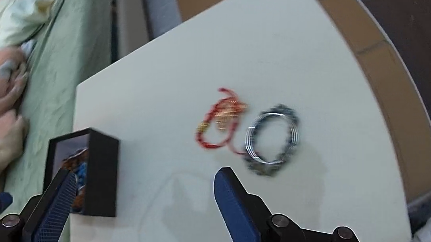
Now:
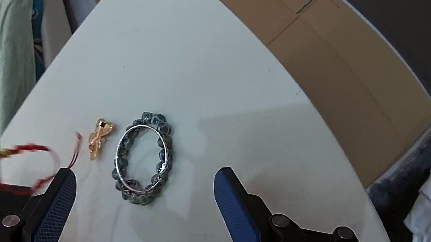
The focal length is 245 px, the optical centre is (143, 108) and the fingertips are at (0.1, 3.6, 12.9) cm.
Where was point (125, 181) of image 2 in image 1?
[253, 153]
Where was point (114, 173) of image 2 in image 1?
[247, 146]
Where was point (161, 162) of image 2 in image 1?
[288, 146]
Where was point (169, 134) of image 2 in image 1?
[297, 125]
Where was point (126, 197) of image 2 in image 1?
[251, 166]
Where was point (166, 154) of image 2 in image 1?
[294, 140]
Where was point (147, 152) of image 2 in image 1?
[275, 135]
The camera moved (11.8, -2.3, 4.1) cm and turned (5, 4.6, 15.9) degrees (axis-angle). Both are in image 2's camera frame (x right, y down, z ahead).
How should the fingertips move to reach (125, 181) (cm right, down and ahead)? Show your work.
In image 1: (253, 153)
Lens distortion: too large to triangulate
Depth by eye ≈ 19.1 cm
Right of the camera ≈ -1.5 cm
Down from the camera ≈ 5.9 cm
Offset = (right, down, depth) − fingertips = (-1.5, 5.9, 19.1) − (0.1, 3.6, 12.9) = (-1.6, 2.3, 6.2) cm
Between the fingers? no
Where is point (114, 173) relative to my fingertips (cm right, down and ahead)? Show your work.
In image 1: (247, 146)
Lens distortion: small
Without the rotation = (247, 146) rotated by (-5, -4.6, -15.9) degrees = (235, 139)
Parallax in x = 235 − 114 = 121 px
Pixels from centre = 235 − 143 = 92 px
Depth = (focal length × move right − pixels from centre × move ahead) ÷ parallax = (245 × 11.8 − 92 × 4.1) ÷ 121 = (2891 − 377.2) ÷ 121 = 2513.8 ÷ 121 = 20.8 cm
Right of the camera = (x − centre x) × depth ÷ focal length = (114 − 143) × 20.8 ÷ 245 = -2.5 cm
Down from the camera = (y − centre y) × depth ÷ focal length = (173 − 108) × 20.8 ÷ 245 = 5.5 cm
Offset = (right, down, depth) − fingertips = (-2.5, 5.5, 20.8) − (0.1, 3.6, 12.9) = (-2.6, 1.9, 7.9) cm
Between the fingers? no
